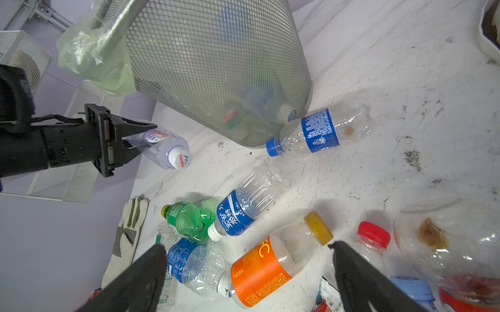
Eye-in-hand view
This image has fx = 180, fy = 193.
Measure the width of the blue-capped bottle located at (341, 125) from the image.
5cm
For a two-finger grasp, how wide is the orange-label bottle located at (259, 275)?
7cm
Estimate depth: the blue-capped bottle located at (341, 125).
24cm
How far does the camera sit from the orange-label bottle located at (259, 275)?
23cm
